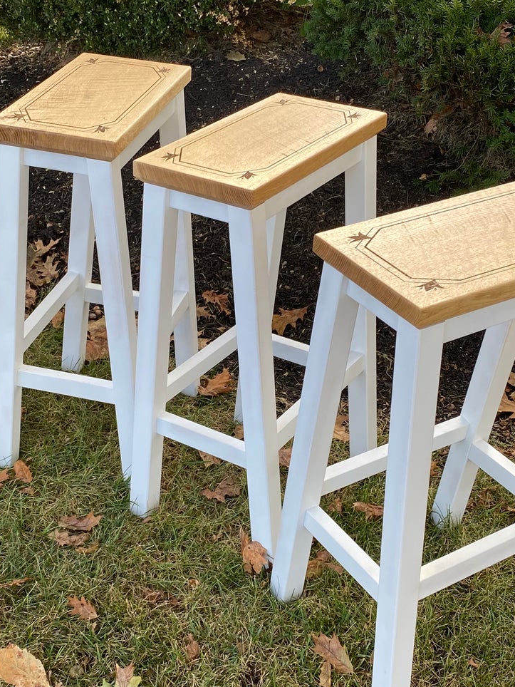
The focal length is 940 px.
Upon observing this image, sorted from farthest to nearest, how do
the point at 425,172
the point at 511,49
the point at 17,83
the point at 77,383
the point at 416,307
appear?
the point at 17,83, the point at 425,172, the point at 511,49, the point at 77,383, the point at 416,307

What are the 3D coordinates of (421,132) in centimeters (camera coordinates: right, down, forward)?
(78, -100, 458)

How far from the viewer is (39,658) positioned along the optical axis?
2.50 meters

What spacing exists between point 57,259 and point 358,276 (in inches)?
95.4

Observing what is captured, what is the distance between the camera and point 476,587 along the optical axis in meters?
2.74

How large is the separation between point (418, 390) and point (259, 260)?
58 centimetres

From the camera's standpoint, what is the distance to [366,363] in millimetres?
2978

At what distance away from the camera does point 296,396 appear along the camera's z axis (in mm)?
3437

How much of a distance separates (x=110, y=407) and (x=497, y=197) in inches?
64.6

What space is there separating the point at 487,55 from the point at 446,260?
1.93m

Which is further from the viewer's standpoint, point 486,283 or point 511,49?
point 511,49

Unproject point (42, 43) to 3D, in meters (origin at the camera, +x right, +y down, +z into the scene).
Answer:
(-1.22, -1.69, 5.34)

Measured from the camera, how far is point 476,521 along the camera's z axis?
9.73 ft

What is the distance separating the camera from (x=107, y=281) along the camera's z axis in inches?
109

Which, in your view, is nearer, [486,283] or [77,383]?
[486,283]

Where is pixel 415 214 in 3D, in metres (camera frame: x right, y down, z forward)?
(0.37, -0.30, 2.24)

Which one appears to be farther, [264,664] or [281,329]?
[281,329]

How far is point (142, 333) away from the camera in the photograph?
2.64 metres

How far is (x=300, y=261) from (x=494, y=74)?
1.06 metres

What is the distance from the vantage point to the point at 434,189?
424 centimetres

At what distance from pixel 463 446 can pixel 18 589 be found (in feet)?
4.52

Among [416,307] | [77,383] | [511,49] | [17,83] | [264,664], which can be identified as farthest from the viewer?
[17,83]

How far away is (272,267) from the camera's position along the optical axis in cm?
276
